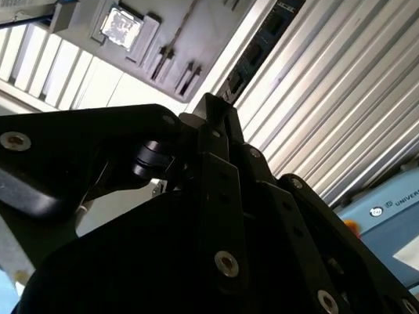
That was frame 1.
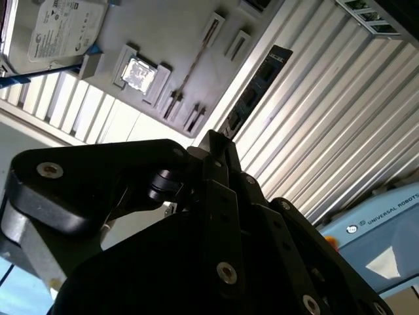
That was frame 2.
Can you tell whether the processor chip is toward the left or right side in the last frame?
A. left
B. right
A.
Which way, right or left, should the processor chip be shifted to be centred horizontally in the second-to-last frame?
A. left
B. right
B.
